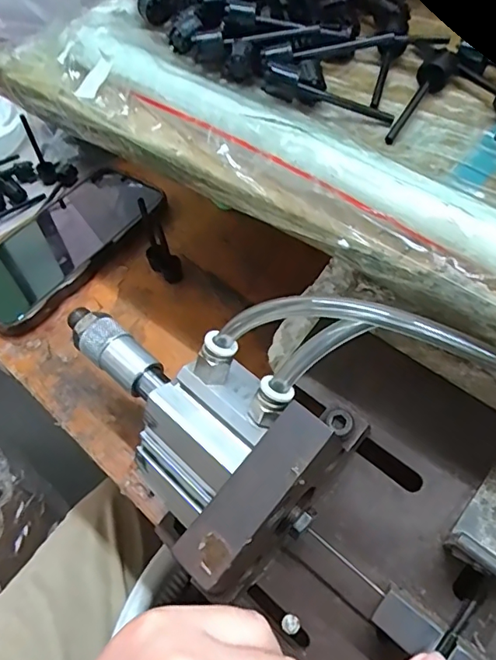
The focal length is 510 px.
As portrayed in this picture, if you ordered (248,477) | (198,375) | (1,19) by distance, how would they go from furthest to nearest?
(1,19)
(198,375)
(248,477)

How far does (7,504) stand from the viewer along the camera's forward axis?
54.9 cm

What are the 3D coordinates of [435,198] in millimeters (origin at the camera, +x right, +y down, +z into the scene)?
(67, -47, 181)

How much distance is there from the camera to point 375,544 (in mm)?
225

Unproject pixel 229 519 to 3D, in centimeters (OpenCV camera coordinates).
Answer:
(-0.6, 6.7, 17.9)

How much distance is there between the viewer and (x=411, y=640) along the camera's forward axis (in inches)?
7.23

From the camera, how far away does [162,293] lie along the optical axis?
0.370 metres

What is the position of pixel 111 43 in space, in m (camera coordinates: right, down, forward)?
(-0.075, -0.158, 0.278)

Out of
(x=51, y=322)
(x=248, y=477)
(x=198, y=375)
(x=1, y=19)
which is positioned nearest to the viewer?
(x=248, y=477)

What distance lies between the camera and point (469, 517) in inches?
8.48

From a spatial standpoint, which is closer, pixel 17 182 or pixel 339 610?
pixel 339 610

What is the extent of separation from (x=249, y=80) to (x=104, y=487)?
38.8 cm

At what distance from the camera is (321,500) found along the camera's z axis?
0.237 metres

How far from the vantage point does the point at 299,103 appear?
0.249 metres

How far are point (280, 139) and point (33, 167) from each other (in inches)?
12.57

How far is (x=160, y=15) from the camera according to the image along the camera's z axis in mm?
286

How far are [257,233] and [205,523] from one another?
10.50 inches

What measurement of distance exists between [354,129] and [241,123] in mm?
56

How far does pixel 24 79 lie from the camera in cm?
29.4

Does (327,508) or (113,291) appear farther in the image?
(113,291)

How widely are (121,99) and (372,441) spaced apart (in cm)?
21.6

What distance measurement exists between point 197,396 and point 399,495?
103mm

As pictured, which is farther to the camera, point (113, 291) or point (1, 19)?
point (1, 19)
